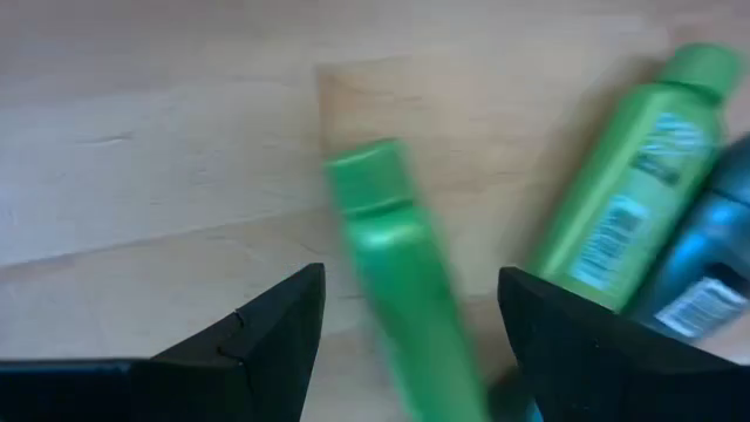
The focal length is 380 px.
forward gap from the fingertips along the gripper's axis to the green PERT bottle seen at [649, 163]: 2.7 centimeters
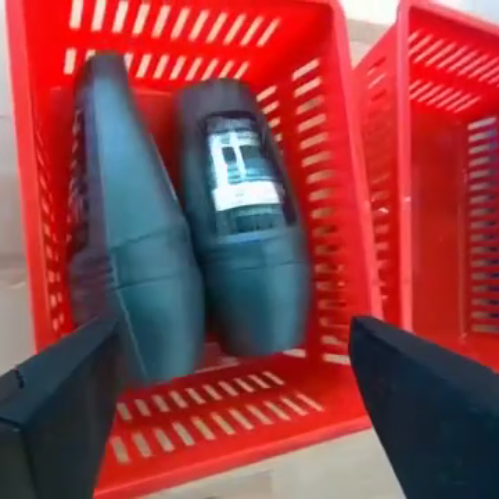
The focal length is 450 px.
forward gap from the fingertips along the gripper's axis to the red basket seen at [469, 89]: 16.9 centimeters
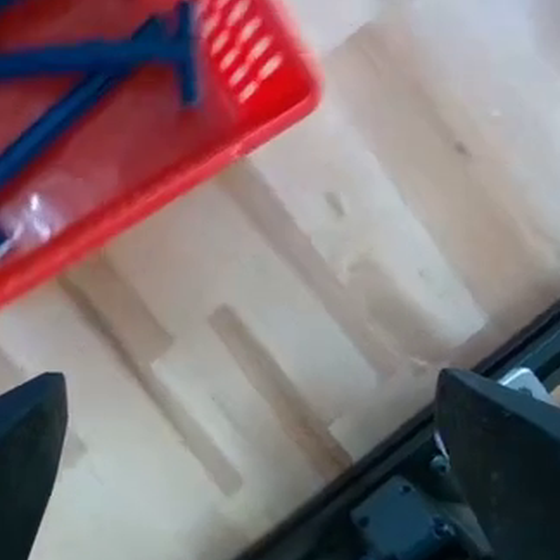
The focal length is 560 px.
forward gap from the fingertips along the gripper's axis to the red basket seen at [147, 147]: 14.2 centimeters
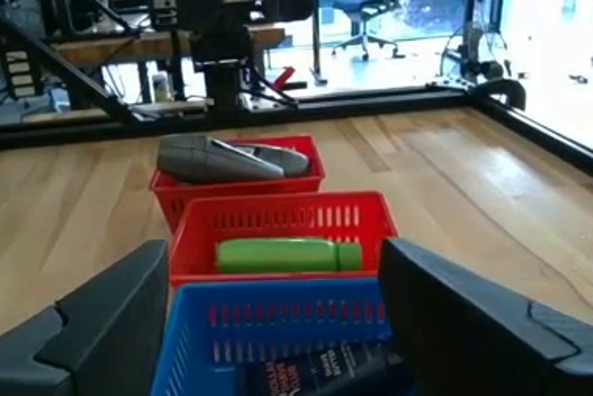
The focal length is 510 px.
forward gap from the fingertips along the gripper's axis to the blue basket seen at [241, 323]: 16.1 centimeters
